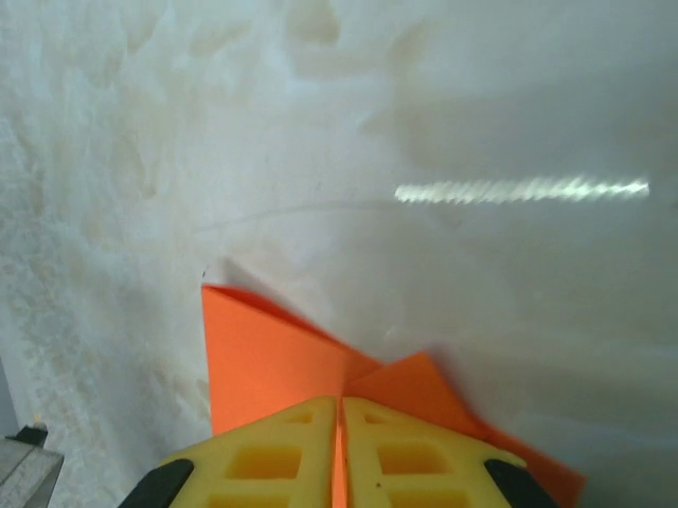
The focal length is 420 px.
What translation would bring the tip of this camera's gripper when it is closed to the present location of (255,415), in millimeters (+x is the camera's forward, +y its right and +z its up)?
(25, -24, -9)

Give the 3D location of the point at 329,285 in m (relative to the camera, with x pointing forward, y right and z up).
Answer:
(0.091, -0.002, -0.006)

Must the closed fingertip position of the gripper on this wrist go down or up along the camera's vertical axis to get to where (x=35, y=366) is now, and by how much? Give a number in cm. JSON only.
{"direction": "down", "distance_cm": 5.5}

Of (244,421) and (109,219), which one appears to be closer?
(244,421)

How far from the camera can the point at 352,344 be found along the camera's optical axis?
0.296ft

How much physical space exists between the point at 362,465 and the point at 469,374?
0.96 inches

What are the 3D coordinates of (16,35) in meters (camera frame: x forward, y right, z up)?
(0.197, -0.154, 0.106)

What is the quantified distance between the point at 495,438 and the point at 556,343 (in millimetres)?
22

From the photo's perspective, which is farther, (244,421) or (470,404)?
(244,421)

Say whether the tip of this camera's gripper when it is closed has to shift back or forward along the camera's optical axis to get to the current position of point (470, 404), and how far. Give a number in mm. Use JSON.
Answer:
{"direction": "back", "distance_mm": 20}

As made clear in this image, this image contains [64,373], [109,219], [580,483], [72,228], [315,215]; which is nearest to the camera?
[580,483]

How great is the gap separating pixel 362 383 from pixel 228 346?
0.049m

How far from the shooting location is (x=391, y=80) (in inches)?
2.79

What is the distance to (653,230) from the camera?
5.1cm

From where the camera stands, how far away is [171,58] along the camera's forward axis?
4.46 inches

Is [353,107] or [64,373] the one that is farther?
[64,373]

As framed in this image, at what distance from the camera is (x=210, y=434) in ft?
0.478

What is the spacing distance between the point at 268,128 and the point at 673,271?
77 mm

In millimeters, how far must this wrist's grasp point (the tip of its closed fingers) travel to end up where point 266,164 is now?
60

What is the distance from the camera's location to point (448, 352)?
0.244 feet

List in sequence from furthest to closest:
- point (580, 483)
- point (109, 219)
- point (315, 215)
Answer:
point (109, 219) > point (315, 215) > point (580, 483)

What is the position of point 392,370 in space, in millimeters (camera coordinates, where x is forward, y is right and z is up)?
(81, 10, -22)

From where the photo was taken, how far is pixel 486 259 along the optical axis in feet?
0.218

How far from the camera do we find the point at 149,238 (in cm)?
14.5

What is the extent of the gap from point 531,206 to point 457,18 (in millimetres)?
30

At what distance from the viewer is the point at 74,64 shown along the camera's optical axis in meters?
0.158

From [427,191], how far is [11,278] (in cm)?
38.5
